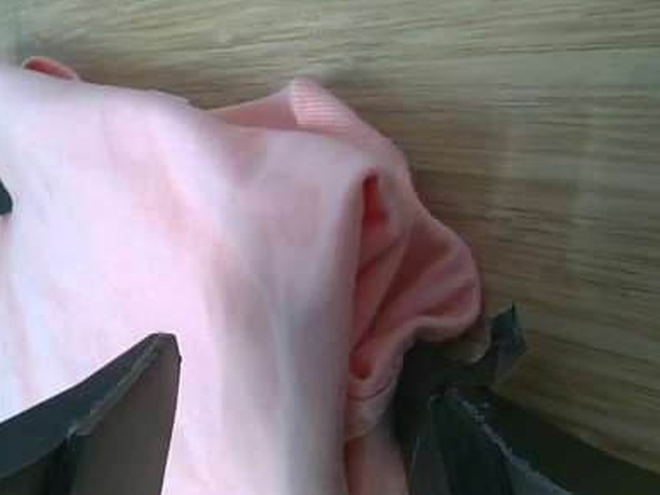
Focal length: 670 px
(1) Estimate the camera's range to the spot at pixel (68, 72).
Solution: 23.3 cm.
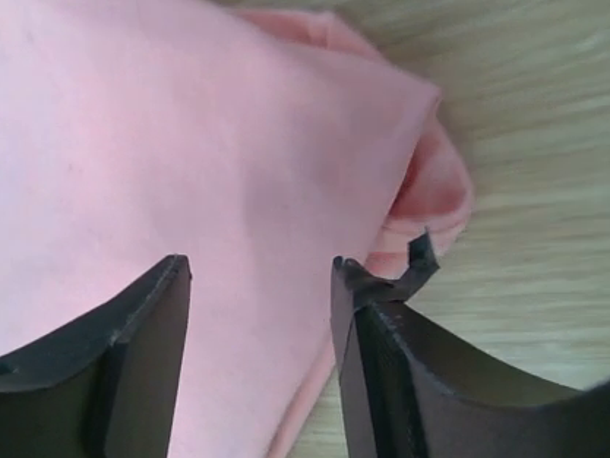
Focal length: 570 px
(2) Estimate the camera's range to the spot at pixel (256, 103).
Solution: 17.7 cm.
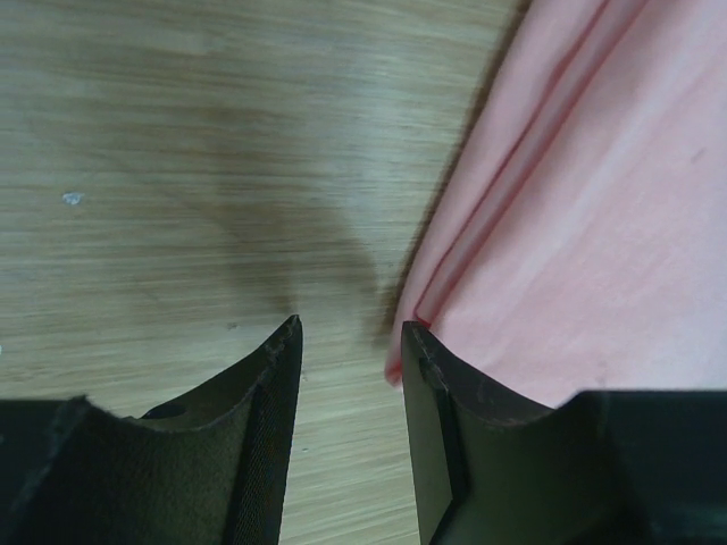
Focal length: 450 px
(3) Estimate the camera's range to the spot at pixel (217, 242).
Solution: 13.2 cm.
